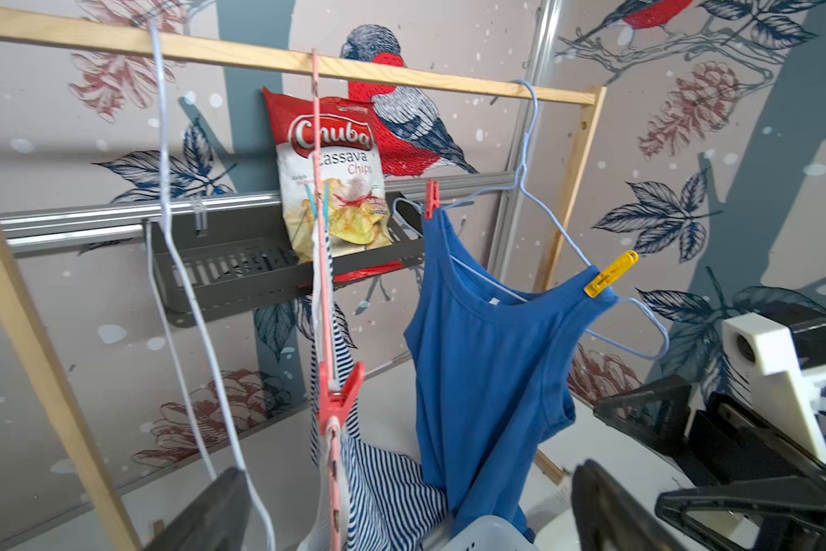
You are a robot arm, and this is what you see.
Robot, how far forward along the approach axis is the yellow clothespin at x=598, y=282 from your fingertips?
265 millimeters
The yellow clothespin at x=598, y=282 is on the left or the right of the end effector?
Right
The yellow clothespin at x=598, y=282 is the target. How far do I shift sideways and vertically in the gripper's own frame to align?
199 millimeters right, then 87 millimeters down
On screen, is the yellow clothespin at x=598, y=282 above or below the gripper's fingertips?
Above
